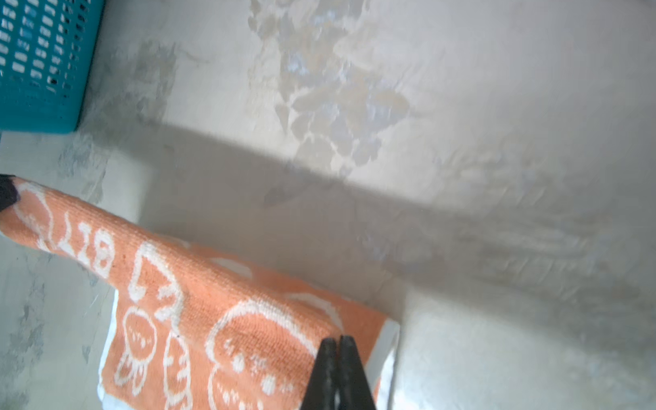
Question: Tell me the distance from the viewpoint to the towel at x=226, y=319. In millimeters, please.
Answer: about 121 mm

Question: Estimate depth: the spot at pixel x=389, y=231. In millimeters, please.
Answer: about 158 mm

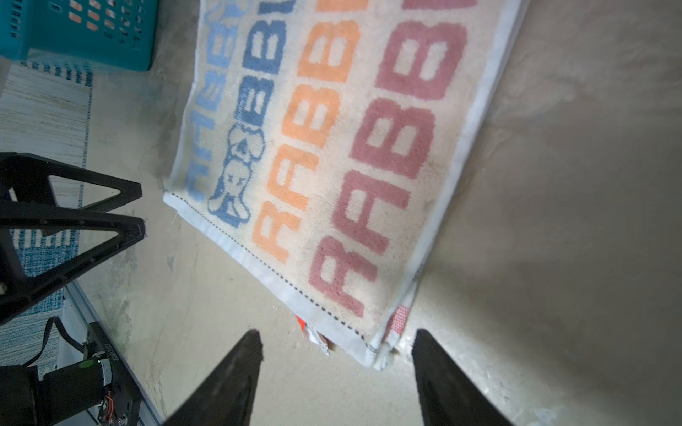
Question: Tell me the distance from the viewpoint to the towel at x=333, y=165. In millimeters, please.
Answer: about 159 mm

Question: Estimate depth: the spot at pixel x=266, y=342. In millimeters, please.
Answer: about 196 mm

